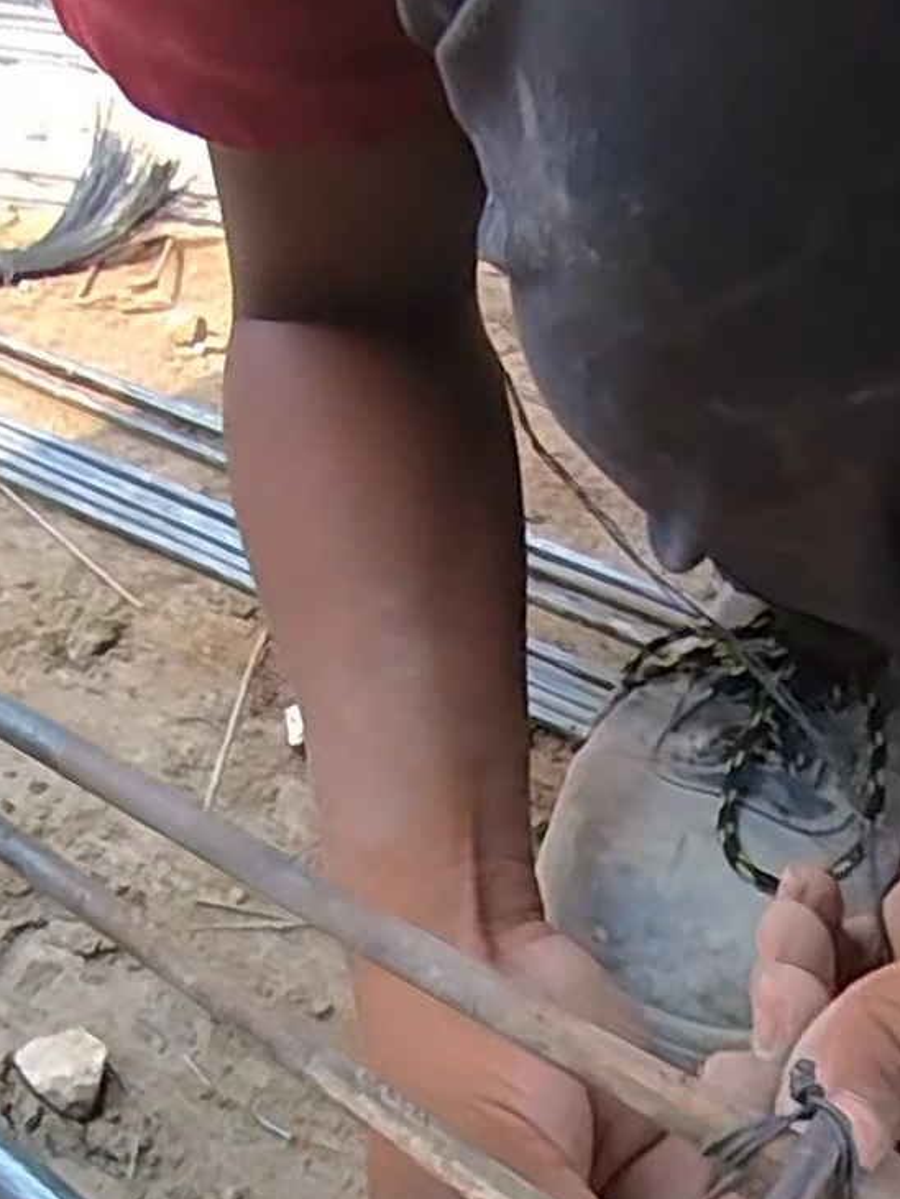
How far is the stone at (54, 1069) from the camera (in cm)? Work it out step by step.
Endpoints: (12, 1065), (108, 1065)
Actual span ≈ 2.9 cm
Apparent span = 108 - 12 = 96 px
Focal length ≈ 1160 px
Distance = focal length * actual span / apparent span = 1160 * 2.9 / 96 = 35.0 cm
